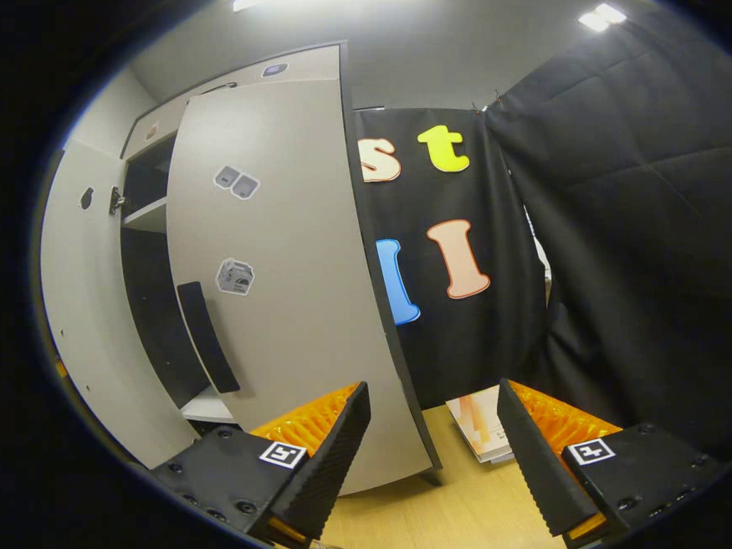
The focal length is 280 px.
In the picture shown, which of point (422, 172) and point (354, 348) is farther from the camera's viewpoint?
point (422, 172)

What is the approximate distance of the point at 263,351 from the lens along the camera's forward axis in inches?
12.66

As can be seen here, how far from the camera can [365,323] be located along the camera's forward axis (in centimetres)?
33.4

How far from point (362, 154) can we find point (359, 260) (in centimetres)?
76.8

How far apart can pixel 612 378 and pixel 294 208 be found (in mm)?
993

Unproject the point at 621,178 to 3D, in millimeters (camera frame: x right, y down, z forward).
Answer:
(622, -288, 391)

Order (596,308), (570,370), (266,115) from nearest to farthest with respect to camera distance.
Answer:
(266,115), (596,308), (570,370)

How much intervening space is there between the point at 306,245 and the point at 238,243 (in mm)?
94

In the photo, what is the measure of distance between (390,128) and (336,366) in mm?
1032

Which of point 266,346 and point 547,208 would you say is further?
point 547,208

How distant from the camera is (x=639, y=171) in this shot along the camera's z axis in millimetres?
328

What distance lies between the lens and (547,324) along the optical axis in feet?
2.819

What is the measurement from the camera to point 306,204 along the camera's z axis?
32.2 cm

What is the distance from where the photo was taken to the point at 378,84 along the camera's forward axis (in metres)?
1.000

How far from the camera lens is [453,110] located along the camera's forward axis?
38.45 inches

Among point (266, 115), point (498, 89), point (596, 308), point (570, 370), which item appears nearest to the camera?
point (266, 115)

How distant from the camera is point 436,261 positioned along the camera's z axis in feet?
2.901

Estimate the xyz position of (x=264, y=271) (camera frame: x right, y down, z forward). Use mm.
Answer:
(-130, -4, 322)

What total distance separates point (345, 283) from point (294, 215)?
0.117 metres

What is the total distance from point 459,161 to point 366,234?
2.787ft

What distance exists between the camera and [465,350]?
865 mm

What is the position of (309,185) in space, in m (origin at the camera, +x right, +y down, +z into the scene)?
(-0.078, -0.127, 0.321)

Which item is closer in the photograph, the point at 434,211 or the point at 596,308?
the point at 596,308
